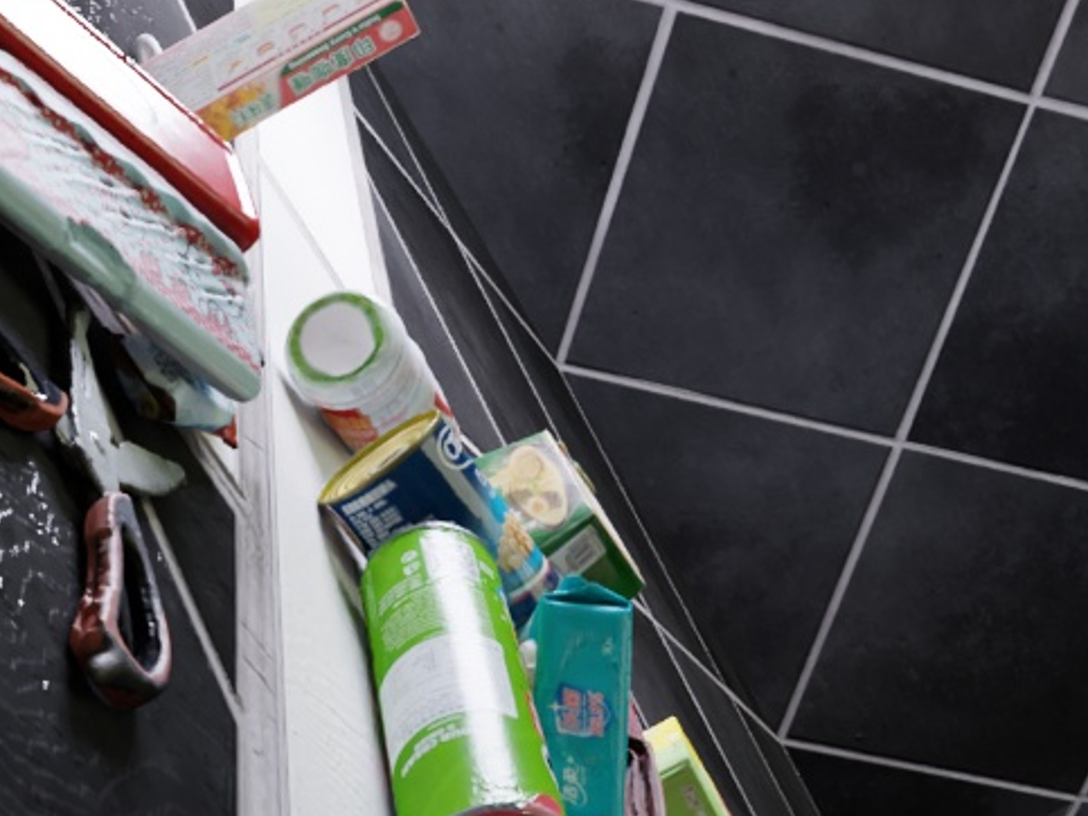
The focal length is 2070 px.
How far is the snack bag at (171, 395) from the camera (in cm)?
82.7
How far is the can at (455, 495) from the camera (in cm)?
104.3
